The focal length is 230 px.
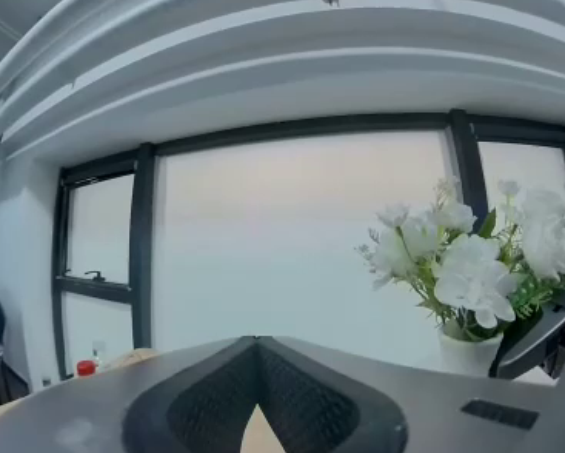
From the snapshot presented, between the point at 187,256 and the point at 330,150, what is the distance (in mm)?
885

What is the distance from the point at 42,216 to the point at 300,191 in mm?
1734

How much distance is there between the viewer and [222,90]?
81.8 centimetres

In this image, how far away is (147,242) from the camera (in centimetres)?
111.8

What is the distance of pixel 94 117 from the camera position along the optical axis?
93.4cm

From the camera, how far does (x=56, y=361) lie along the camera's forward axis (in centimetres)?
108.3

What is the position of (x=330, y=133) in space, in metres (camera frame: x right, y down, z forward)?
(0.235, -0.445, 1.075)

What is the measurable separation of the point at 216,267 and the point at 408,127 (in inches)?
45.00

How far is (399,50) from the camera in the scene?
2.471 ft

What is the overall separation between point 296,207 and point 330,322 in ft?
1.78

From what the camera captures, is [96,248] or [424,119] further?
[96,248]

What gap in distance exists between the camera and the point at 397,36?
743mm

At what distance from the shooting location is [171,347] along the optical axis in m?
1.08

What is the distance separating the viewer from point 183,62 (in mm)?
839

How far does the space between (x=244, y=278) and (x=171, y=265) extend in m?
0.41

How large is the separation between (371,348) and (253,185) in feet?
3.06

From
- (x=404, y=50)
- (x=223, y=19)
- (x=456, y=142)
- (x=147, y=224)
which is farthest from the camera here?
(x=147, y=224)

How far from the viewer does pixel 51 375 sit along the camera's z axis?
3.358 feet

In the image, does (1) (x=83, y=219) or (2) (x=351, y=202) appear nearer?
(2) (x=351, y=202)

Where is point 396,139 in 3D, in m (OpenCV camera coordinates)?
(0.551, -0.410, 1.040)

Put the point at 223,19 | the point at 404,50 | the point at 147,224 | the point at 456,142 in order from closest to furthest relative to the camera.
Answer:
the point at 223,19, the point at 404,50, the point at 456,142, the point at 147,224

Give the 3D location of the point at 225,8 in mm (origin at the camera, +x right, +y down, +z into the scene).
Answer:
(-169, -745, 600)

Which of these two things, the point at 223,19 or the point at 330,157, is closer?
the point at 223,19
